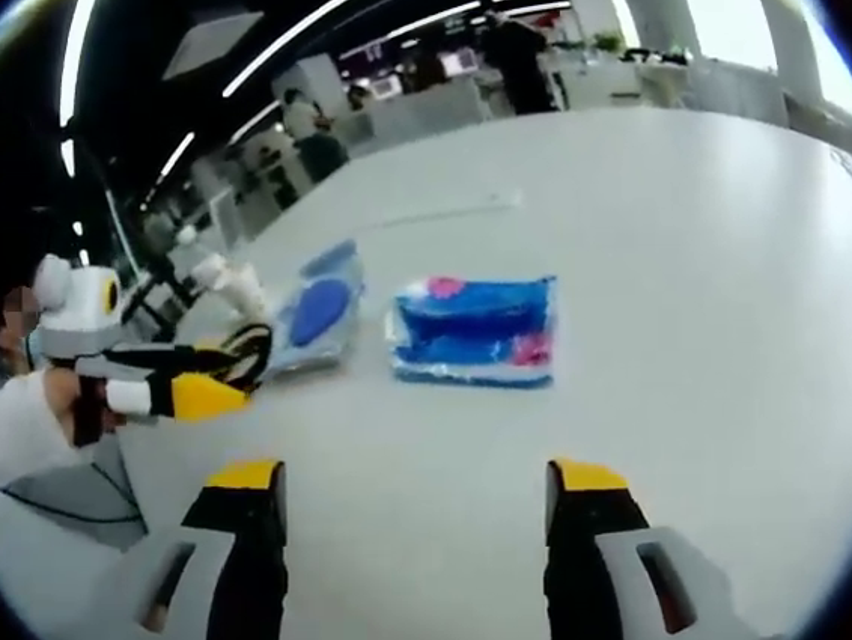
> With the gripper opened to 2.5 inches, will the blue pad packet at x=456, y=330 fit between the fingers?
no
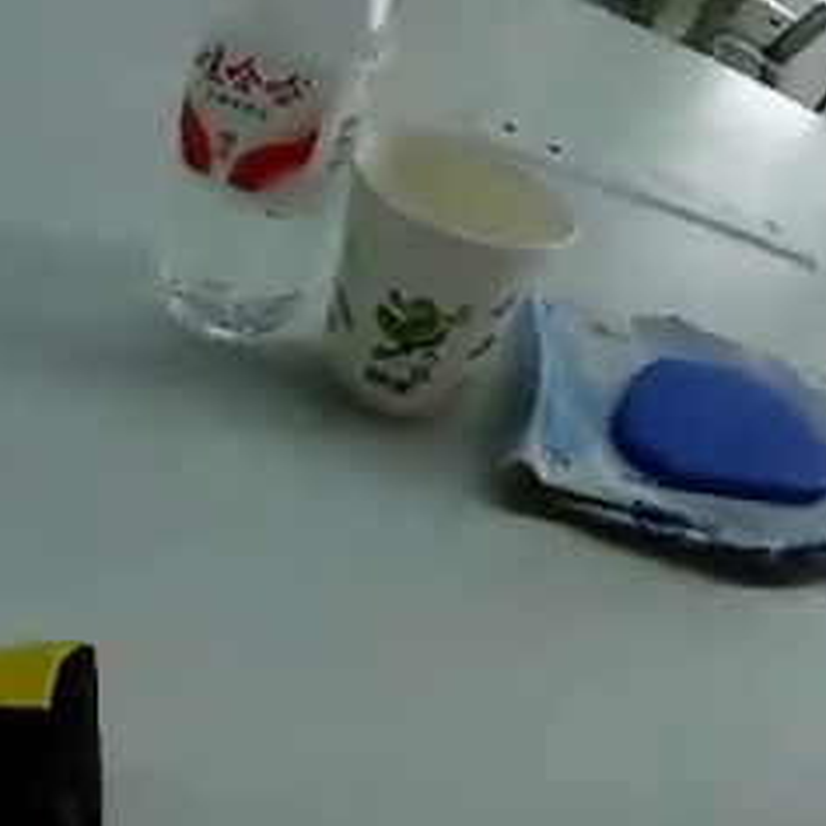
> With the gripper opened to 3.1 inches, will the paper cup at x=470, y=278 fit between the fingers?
yes
